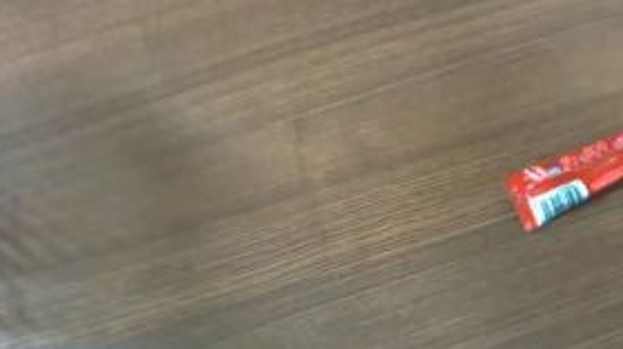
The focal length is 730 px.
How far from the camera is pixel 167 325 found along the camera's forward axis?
15.39 inches

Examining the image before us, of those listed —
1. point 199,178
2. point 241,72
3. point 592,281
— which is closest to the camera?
point 592,281

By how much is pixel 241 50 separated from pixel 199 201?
0.357 feet

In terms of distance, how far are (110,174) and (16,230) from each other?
0.192 feet

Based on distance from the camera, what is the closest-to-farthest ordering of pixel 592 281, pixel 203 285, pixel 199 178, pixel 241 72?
pixel 592 281 → pixel 203 285 → pixel 199 178 → pixel 241 72

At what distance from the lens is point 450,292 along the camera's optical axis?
0.378 m

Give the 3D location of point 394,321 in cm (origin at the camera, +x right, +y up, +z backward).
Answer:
(4.4, -7.7, -37.5)

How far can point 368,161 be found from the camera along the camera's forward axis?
42.3 cm

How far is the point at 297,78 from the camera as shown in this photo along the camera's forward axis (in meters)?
0.458

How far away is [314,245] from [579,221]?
148 mm

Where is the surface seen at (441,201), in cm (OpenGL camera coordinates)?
(7.5, -1.5, -40.5)

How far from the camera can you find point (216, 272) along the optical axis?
40.2 cm

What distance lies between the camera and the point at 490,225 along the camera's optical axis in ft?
1.290

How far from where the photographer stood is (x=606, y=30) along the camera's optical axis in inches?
17.62

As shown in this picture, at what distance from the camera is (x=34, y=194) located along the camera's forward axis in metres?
0.441

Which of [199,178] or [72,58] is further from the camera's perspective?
[72,58]

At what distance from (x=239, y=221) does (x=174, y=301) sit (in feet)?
0.183

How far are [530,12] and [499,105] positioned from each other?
7.7 centimetres

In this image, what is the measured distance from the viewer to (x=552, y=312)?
1.198 feet

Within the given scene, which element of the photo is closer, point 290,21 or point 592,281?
point 592,281

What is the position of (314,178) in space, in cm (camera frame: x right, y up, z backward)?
(0.3, -0.3, -42.2)

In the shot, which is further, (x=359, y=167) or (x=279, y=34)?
(x=279, y=34)

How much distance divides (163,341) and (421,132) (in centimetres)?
18.5
